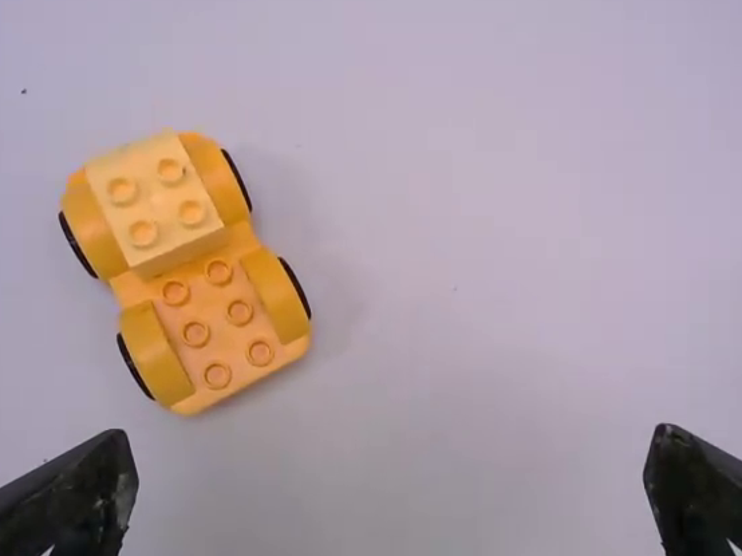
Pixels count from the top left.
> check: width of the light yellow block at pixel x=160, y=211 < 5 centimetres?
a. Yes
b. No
a. Yes
